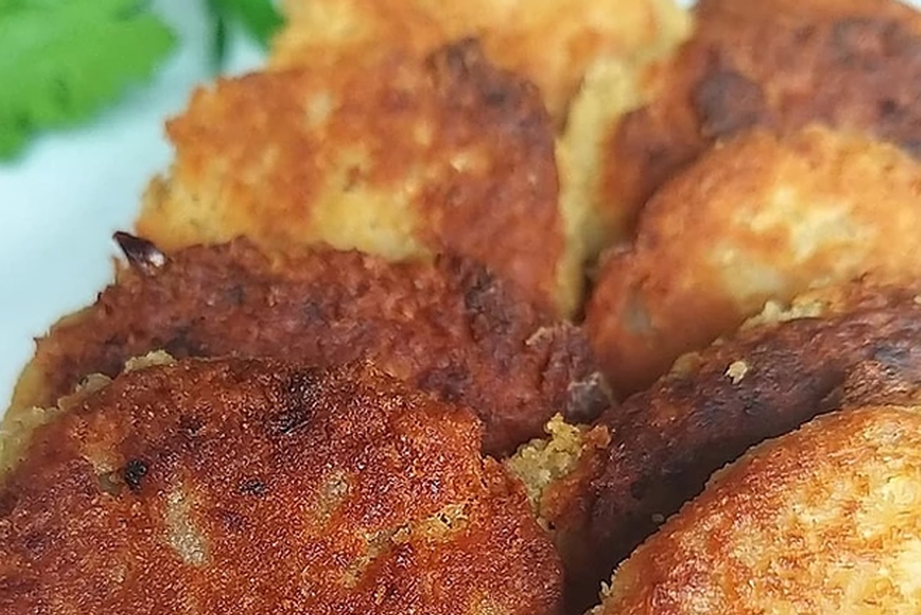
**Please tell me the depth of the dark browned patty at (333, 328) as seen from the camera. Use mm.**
Estimated at 259 millimetres.

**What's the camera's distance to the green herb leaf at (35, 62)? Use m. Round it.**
About 0.35 metres from the camera.

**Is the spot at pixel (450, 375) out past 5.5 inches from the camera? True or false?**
true

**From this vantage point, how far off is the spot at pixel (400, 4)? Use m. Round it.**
Maybe 0.31 metres.

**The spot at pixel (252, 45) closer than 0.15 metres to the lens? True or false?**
false

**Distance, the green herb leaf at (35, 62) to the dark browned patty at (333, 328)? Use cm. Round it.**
~11 centimetres

